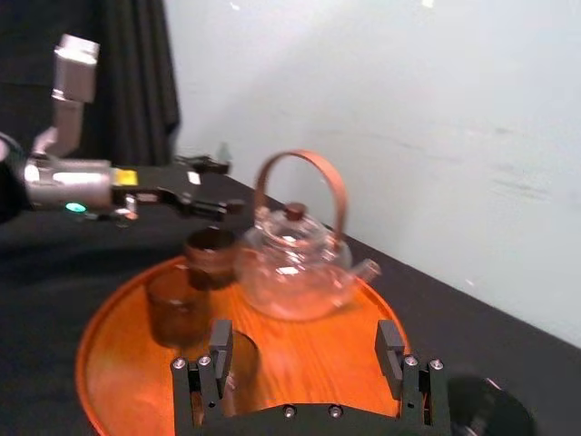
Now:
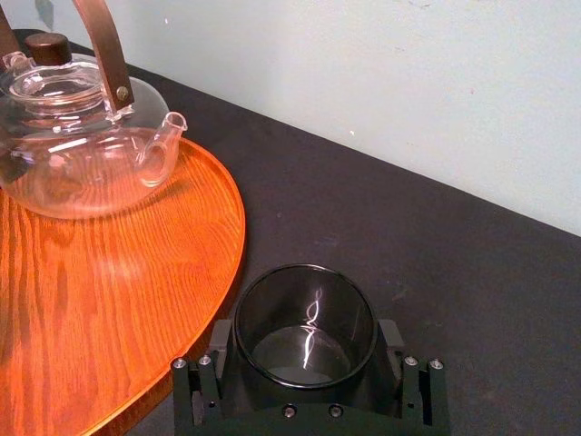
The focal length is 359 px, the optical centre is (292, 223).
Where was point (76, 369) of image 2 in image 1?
hidden
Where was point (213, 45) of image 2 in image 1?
[359, 204]
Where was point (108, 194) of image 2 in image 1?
[308, 306]
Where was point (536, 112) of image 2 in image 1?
out of view
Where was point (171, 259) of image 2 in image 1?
[351, 359]
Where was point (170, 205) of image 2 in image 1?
[341, 319]
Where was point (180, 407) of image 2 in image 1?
on the gripper
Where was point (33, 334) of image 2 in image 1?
[272, 395]
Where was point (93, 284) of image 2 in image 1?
[302, 368]
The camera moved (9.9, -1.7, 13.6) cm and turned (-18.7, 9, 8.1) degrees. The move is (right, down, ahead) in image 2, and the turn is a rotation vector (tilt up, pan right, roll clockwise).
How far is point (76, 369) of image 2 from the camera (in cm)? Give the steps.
In image 1: hidden, so can't triangulate
Estimated depth: about 19.8 cm
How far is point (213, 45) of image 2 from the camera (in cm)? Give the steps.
In image 1: (359, 204)
Lens distortion: small
With the camera's turn undone = (359, 204) rotated by (18.7, -9, -8.1) degrees = (292, 75)
Shift in x = 292 - 213 = 79 px
Pixels from centre = 292 - 292 = 0 px
Depth = (focal length * move right - pixels from centre * move ahead) / shift = (359 * 9.9 - 0 * 13.6) / 79 = (3554.1 - 0) / 79 = 3554.1 / 79 = 45.0 cm
